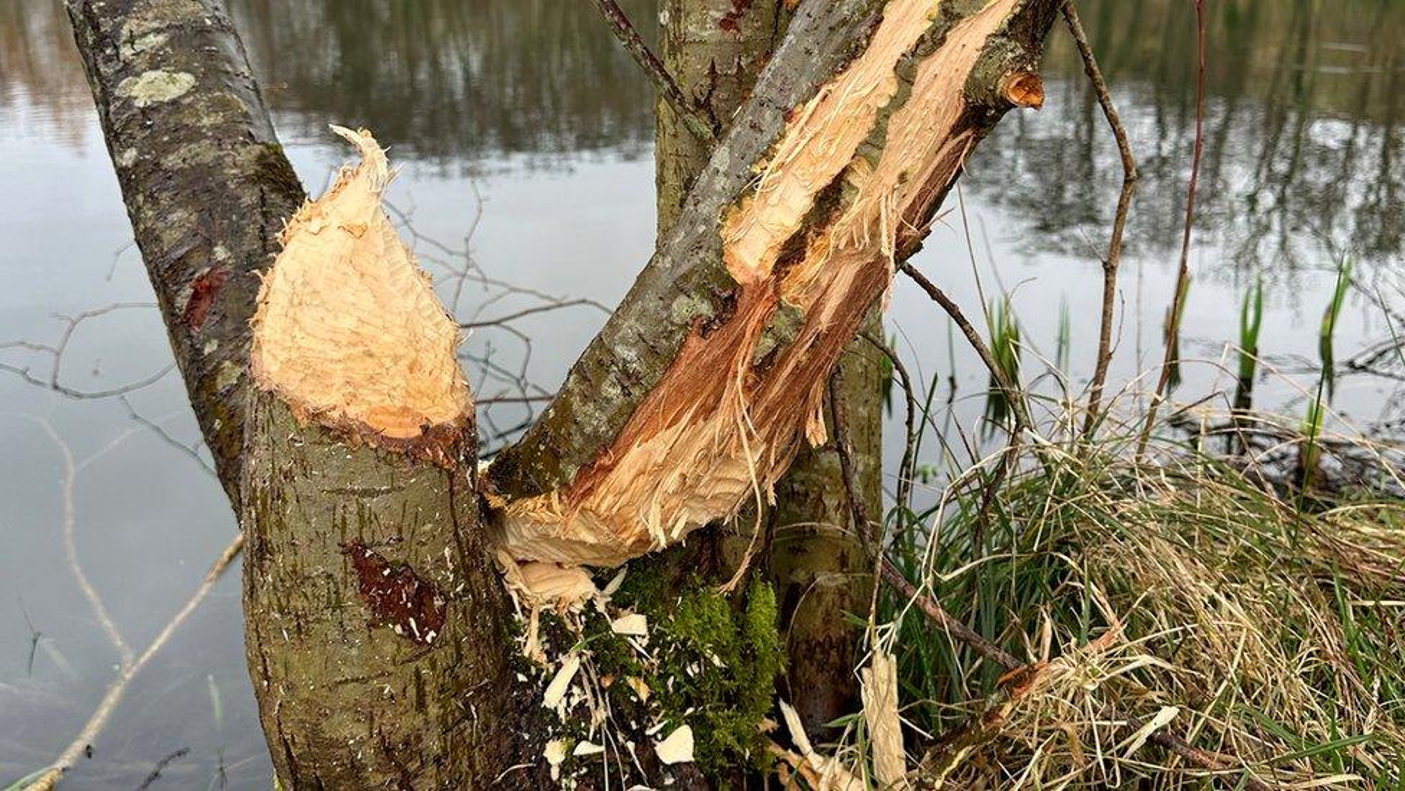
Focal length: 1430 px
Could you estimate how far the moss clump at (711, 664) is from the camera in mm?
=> Estimated at 930 mm.
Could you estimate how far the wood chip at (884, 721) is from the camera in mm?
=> Estimated at 978 mm.
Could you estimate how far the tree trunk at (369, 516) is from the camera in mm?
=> Estimated at 788 mm.
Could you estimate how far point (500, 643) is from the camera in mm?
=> Estimated at 860 mm.
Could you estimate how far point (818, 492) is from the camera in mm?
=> Estimated at 1073 mm.
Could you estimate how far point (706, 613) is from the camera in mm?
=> Estimated at 929 mm.
